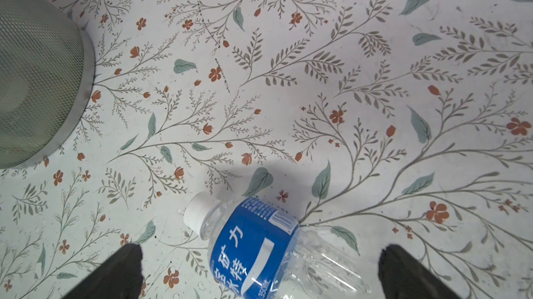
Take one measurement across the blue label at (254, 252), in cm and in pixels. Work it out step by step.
Actual size ≈ 4.7 cm
Edges: (218, 236), (280, 264)
Apparent size = √((280 - 218)² + (264 - 236)²) = 68 px
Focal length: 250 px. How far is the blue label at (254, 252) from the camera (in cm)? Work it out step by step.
Distance from the camera = focal length · actual size / apparent size = 250 · 4.7 / 68 = 17.3 cm
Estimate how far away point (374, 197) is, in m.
0.216
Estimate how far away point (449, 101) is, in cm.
21.9
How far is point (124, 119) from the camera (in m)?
0.313
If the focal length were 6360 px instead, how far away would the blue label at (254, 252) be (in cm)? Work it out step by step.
Distance from the camera = focal length · actual size / apparent size = 6360 · 4.7 / 68 = 439.6 cm
